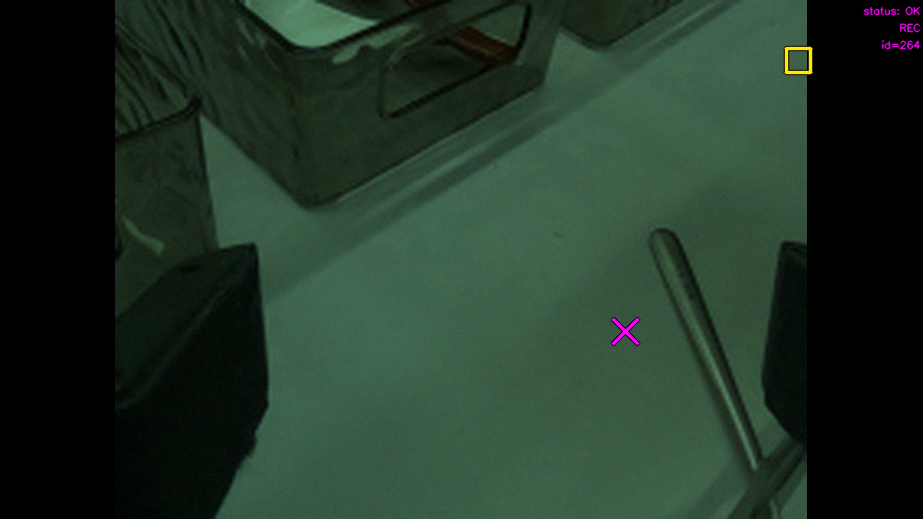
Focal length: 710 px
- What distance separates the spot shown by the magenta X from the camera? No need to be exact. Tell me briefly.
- The depth is 27 centimetres.
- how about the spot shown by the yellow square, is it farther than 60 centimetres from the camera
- No
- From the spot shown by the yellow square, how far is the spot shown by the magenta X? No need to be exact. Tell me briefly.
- I'd say 24 centimetres.
